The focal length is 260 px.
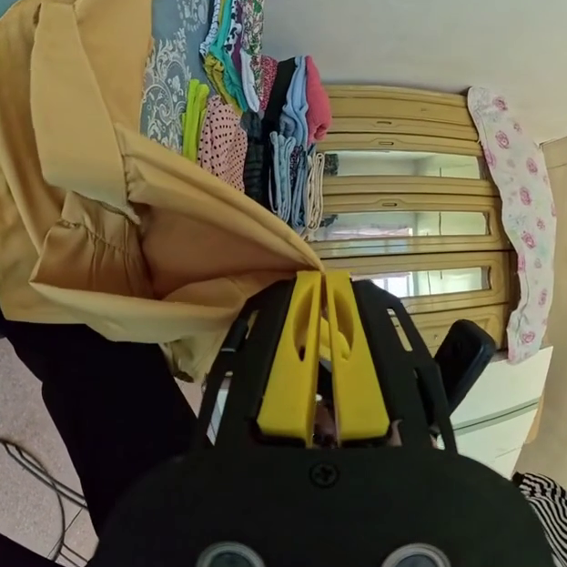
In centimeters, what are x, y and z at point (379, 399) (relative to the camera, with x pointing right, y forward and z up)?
(2.7, 6.6, -3.4)

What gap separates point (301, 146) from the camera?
0.993 metres

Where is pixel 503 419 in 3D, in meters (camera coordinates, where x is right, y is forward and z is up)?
(1.761, 1.397, -1.148)

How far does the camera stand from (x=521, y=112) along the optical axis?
1186 millimetres

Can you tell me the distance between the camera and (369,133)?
4.457ft

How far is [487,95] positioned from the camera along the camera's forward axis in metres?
1.128

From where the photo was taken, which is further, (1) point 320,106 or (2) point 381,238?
(2) point 381,238

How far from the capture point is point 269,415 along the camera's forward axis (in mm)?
66

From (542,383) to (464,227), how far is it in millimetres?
1576

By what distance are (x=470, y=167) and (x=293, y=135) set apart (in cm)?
124.8

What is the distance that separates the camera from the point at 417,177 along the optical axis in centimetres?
139.1

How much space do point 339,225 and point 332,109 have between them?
0.756 metres

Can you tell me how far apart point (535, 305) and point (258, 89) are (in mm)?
2045

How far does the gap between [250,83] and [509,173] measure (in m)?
1.745

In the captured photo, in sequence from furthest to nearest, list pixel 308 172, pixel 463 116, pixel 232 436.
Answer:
pixel 463 116, pixel 308 172, pixel 232 436

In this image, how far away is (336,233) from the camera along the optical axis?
1.537 meters

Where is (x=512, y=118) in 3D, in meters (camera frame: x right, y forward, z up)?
(1.643, 1.137, 1.256)

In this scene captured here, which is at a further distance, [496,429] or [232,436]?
[496,429]

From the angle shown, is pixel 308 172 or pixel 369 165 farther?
pixel 369 165

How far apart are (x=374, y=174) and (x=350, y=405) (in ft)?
5.404

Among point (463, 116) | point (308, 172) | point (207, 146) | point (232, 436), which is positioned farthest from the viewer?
point (463, 116)

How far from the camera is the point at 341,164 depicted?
146.3cm

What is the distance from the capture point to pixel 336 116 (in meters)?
1.377
